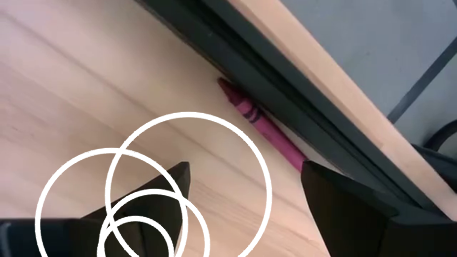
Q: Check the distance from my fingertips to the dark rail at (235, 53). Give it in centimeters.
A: roughly 5 cm
